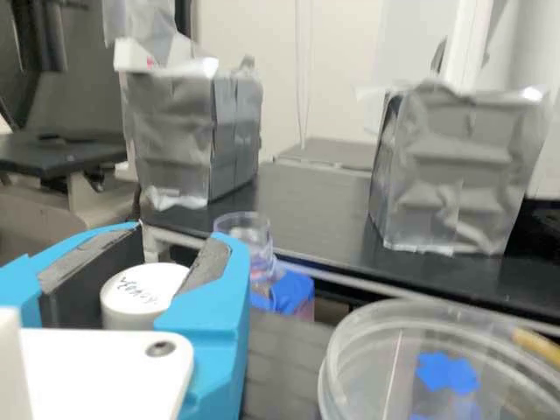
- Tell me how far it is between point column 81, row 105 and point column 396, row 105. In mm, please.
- 1091 millimetres
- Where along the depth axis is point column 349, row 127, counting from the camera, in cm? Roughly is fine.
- 113 centimetres
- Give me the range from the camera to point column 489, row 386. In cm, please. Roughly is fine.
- 13 centimetres
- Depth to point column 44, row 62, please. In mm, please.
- 420 millimetres
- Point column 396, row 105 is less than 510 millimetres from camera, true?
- Yes
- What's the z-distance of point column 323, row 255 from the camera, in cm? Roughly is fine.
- 27 centimetres
